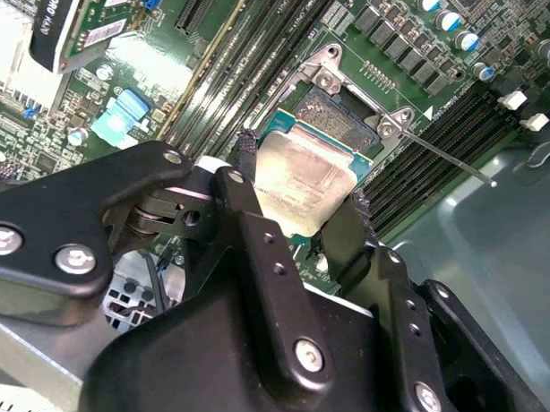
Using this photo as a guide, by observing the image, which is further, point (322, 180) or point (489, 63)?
point (489, 63)

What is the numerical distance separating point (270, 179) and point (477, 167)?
0.487 ft

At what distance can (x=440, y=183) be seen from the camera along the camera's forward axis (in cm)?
22.3

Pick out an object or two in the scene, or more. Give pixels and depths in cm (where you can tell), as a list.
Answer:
- thin locking lever (450, 156)
- cpu (299, 172): 14.3 cm

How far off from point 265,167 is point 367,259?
52 mm

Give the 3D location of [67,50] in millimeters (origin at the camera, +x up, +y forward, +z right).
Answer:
(54, 122, -72)

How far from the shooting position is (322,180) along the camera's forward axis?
145 mm

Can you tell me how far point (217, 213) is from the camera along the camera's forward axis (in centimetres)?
10.4

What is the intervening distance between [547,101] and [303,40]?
139 millimetres

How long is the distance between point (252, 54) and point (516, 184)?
0.164 meters

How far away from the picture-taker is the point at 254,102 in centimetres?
19.8

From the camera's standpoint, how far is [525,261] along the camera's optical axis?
0.173 meters

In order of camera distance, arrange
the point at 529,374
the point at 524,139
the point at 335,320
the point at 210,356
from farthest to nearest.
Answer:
the point at 524,139
the point at 529,374
the point at 335,320
the point at 210,356

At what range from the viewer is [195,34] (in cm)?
18.0

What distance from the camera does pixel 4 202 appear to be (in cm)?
6.2

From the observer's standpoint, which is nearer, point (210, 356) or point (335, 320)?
point (210, 356)

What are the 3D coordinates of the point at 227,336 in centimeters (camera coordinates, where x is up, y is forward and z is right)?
(-2.4, 6.5, -0.9)

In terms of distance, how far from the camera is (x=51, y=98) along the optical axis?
195 millimetres
